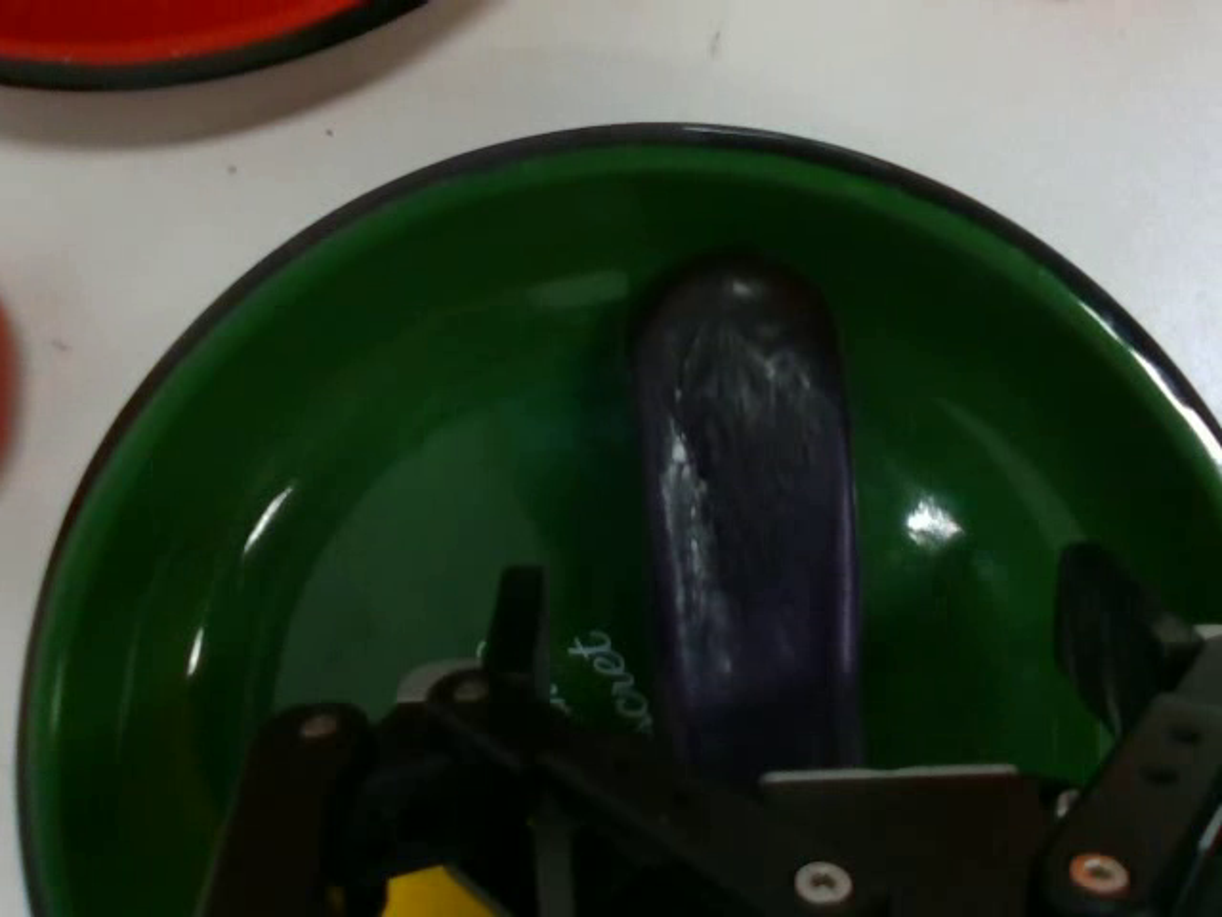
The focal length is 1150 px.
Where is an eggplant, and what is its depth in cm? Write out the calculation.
Location: (747, 495)
Edges: (650, 527), (854, 511)
Size in the image = √((854 - 650)² + (527 - 511)²) = 205 px
Real size ≈ 3.5 cm
Depth = focal length · real size / size in the image = 1150 · 3.5 / 205 = 19.6 cm
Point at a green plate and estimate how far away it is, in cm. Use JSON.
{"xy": [210, 535], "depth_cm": 22.2}
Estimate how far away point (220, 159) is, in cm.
23.4
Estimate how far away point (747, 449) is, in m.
0.199
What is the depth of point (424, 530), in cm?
22.8
